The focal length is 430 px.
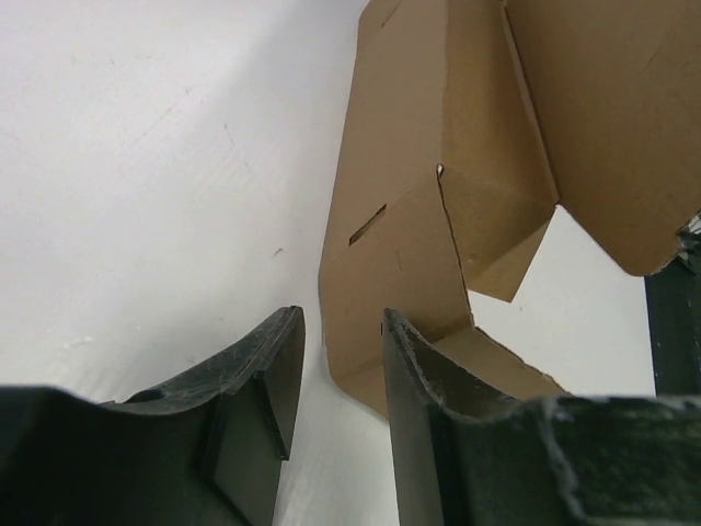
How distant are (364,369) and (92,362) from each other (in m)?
0.10

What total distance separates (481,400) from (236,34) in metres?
0.26

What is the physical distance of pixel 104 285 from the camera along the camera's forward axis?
0.16m

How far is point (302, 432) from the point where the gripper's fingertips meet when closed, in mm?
64

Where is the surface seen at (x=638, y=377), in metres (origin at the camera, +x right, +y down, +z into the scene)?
(0.216, 0.084, 0.324)

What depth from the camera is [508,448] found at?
0.03 m

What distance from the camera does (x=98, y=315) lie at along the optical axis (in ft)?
0.52

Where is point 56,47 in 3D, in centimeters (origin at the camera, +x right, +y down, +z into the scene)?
(-13.6, -10.0, 19.3)

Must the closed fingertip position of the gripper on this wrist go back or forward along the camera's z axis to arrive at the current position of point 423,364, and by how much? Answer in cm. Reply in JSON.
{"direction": "back", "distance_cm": 5.7}

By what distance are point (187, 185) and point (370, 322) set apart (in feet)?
0.35

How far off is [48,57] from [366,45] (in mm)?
184

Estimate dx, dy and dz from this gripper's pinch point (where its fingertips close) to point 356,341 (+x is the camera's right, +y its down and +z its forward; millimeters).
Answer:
(5, 14, 26)

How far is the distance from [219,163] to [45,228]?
0.08 metres

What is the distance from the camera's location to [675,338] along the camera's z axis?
375mm

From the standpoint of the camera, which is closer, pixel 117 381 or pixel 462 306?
pixel 462 306

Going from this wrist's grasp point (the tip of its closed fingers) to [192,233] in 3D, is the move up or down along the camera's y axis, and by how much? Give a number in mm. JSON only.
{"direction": "up", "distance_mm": 31}

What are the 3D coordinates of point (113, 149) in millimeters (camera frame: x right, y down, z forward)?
(-107, -52, 187)

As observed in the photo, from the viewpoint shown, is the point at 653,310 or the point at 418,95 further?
the point at 653,310

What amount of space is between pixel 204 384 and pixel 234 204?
0.14 metres

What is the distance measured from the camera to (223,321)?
0.18 m

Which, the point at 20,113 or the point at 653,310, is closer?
the point at 20,113

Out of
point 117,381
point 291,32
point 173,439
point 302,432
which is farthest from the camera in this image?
point 291,32

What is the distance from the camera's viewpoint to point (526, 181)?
171 mm

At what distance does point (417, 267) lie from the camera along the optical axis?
15.2 centimetres

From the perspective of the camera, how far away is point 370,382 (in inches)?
6.94

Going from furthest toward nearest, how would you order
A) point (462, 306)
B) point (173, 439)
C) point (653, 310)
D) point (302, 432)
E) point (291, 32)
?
point (653, 310)
point (291, 32)
point (302, 432)
point (462, 306)
point (173, 439)

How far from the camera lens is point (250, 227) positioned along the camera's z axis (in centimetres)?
20.7
